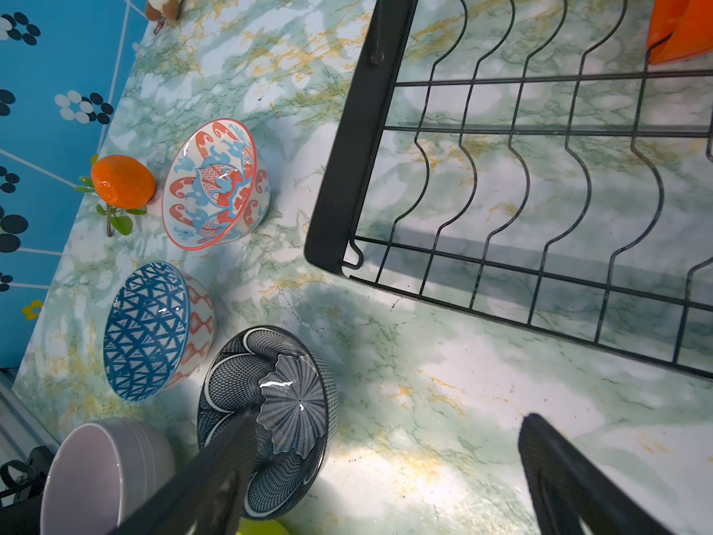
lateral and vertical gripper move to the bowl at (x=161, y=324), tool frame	0.22 m left / 0.10 m down
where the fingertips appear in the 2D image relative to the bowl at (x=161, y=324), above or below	below
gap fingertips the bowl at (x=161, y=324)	0.31 m
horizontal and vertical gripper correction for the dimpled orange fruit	0.32 m left / 0.01 m up
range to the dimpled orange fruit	0.37 m
